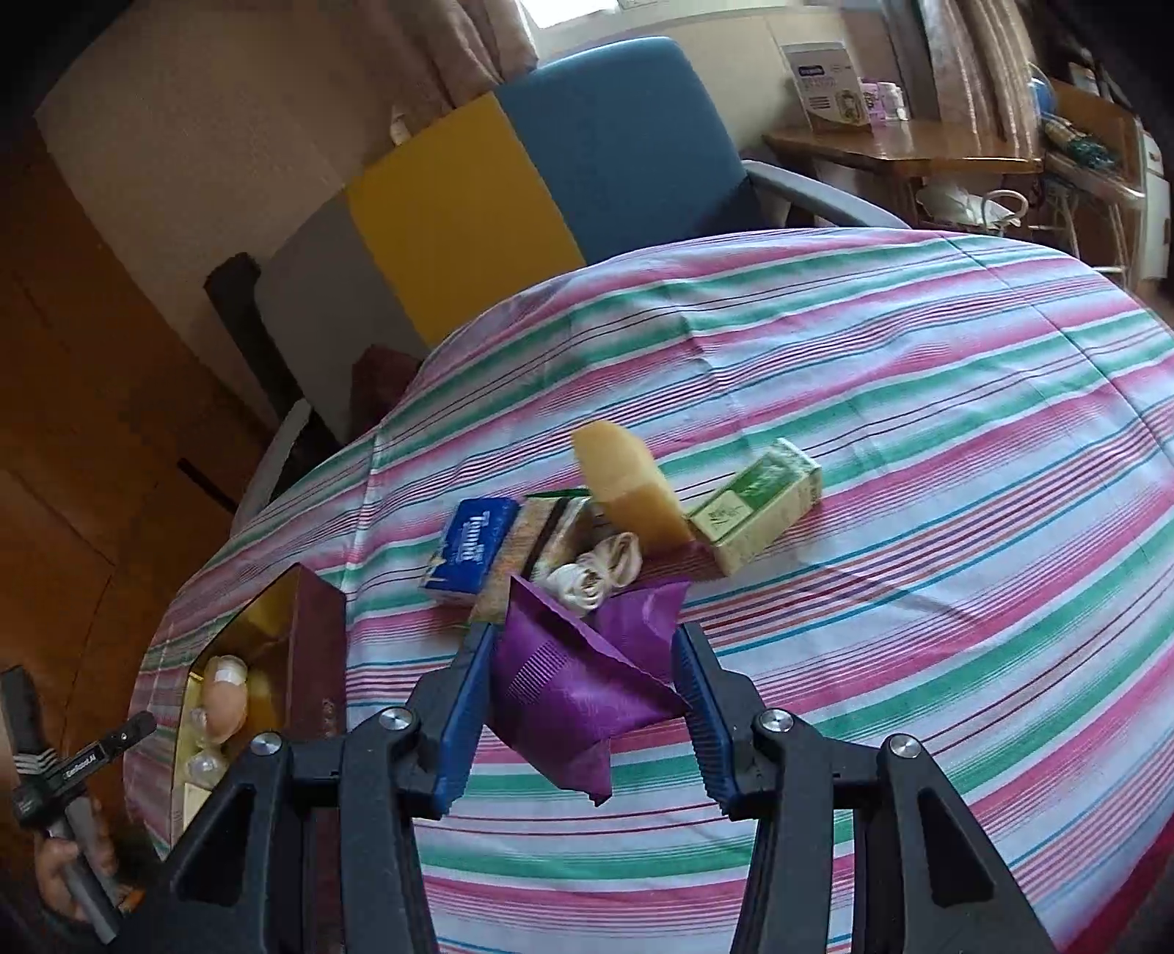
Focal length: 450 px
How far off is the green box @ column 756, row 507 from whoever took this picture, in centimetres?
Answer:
20.9 cm or so.
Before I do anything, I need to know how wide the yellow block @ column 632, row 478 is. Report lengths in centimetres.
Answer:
3.5 cm or so.
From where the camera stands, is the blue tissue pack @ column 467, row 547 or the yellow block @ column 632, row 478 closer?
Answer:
The yellow block is closest.
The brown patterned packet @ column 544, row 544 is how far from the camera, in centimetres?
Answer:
Looks like 25.4 cm.
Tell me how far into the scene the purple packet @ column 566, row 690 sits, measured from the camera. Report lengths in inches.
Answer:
4.0 in, roughly.
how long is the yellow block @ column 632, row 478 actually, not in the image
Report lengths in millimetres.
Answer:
Around 85 mm long.
